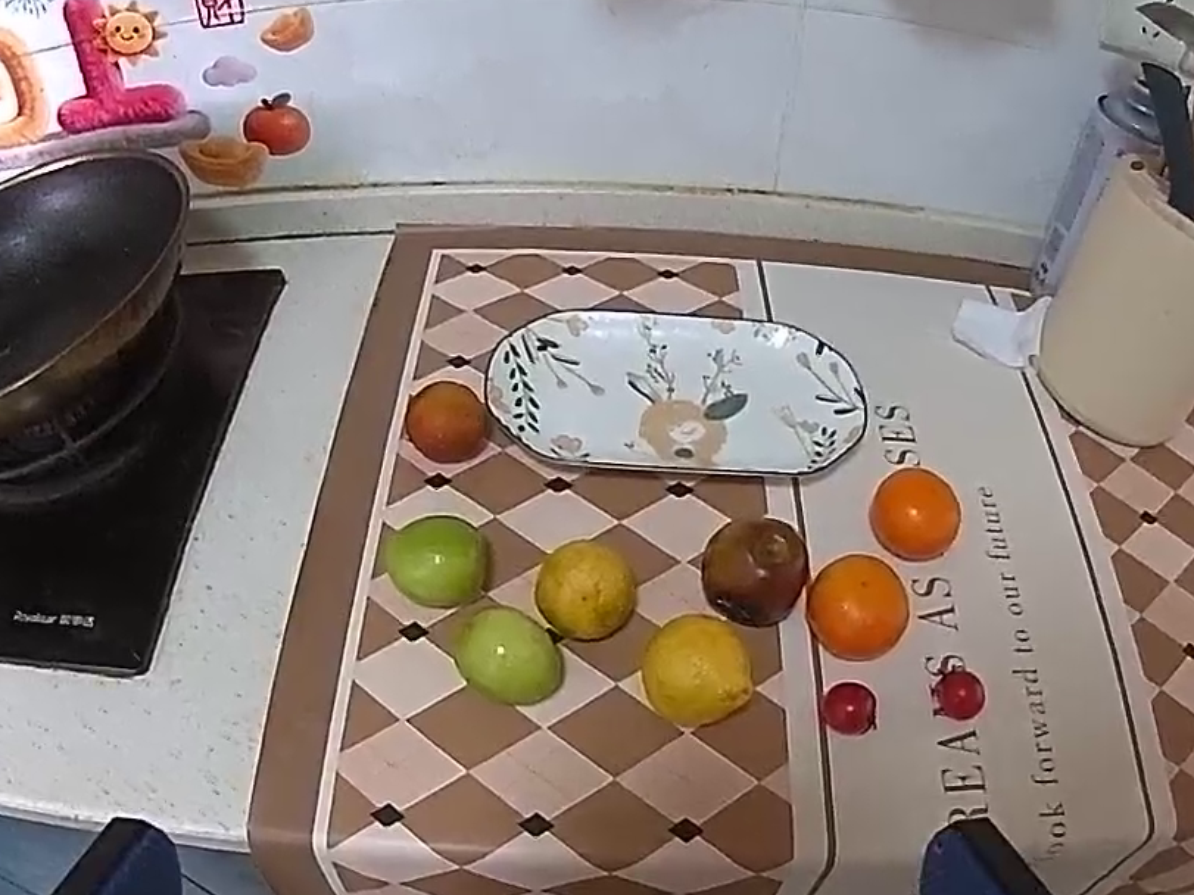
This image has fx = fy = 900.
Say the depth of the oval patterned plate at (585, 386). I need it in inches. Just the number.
26
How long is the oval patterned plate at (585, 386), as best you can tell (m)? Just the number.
0.28
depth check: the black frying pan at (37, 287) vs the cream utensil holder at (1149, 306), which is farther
black frying pan
